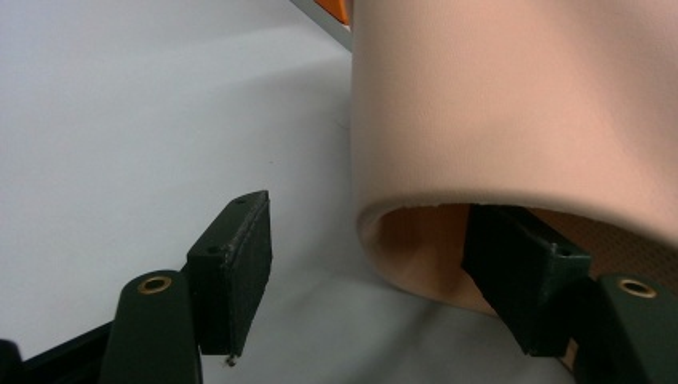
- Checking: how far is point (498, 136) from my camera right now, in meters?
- 0.064 meters.
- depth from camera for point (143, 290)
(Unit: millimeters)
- 66 millimeters.
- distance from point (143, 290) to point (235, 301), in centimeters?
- 1.7 centimeters.
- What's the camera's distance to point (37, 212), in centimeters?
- 12.7 centimeters.
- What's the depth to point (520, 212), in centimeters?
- 8.2 centimeters.
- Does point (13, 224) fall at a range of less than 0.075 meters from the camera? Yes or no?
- No.
